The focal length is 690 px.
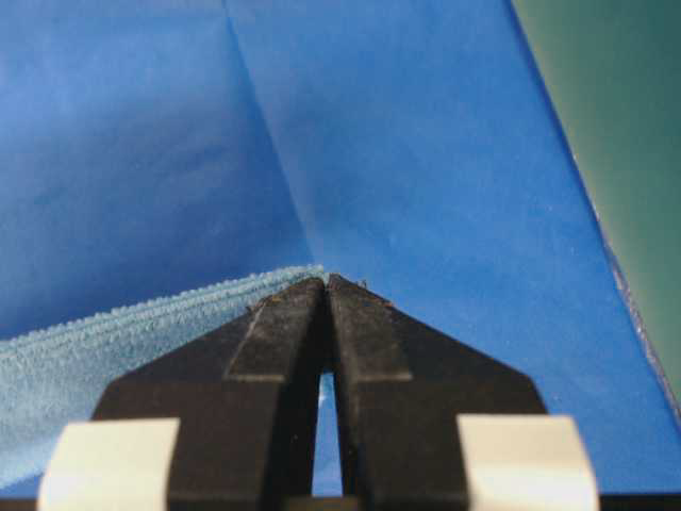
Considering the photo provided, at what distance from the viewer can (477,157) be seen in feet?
1.17

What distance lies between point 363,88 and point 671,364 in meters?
0.20

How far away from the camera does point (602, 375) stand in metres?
0.33

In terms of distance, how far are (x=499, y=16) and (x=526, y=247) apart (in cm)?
13.1

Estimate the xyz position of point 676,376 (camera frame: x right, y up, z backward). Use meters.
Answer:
(0.165, -0.054, -0.336)

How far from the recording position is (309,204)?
332 mm

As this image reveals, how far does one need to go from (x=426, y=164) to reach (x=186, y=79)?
0.12m

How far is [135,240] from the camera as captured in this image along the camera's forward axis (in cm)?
31.1

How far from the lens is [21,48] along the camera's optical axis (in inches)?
12.73

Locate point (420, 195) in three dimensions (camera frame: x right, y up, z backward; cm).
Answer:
(4.2, 3.5, -34.5)

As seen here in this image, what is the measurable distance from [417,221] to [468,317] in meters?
0.05

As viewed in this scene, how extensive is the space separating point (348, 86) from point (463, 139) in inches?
2.57

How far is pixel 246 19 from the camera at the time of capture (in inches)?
13.65

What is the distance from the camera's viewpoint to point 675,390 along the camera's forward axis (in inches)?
13.14

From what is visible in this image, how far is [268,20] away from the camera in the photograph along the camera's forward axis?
0.35m

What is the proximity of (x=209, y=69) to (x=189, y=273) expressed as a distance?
10.3 centimetres

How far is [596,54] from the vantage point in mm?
379

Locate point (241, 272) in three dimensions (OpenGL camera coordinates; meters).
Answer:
(-0.043, -0.003, -0.312)
